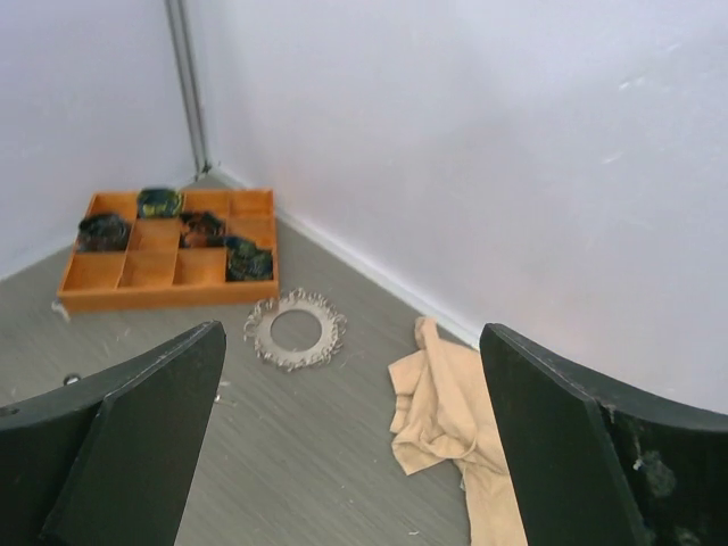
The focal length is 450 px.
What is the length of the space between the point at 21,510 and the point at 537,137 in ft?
1.935

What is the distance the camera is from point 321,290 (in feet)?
2.706

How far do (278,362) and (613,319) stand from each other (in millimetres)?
497

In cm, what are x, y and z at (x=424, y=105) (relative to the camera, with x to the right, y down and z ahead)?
(9.3, -24.0, 61.9)

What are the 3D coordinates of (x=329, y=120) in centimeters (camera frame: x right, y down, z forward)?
(-4.8, -26.4, 74.4)

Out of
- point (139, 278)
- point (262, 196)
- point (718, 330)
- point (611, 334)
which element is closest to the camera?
point (718, 330)

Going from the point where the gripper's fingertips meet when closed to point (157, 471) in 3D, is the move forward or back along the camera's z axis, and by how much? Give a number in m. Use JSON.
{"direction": "back", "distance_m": 0.048}

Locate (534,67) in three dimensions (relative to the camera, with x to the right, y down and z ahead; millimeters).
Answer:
(202, -241, 507)

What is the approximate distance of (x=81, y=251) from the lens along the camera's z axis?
75.6cm

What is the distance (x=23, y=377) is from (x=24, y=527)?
0.744 m

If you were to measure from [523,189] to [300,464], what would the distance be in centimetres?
48.1

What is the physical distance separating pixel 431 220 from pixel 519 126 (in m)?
0.210

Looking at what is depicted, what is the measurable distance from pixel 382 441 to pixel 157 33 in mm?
813

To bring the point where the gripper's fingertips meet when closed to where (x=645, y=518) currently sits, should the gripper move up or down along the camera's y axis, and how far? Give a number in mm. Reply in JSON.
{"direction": "down", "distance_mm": 19}

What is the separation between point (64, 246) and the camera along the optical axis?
83.6cm

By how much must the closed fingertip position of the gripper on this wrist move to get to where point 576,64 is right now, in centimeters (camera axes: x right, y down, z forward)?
(23.9, -25.0, 33.1)

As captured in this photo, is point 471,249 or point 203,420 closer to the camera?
point 203,420

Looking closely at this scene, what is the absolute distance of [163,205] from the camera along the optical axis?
841 mm

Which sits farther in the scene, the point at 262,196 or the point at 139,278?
the point at 262,196

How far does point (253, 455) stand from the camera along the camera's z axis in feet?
2.016

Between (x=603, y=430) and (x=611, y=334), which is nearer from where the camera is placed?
(x=603, y=430)

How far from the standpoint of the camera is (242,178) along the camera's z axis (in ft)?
3.279

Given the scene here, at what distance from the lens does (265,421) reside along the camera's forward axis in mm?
649

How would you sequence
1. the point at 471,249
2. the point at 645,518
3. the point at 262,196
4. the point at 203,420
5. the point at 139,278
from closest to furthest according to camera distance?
the point at 645,518 → the point at 203,420 → the point at 471,249 → the point at 139,278 → the point at 262,196

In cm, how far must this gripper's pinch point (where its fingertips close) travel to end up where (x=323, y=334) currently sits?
61.8

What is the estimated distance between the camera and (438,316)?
0.811m

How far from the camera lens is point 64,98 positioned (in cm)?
74.6
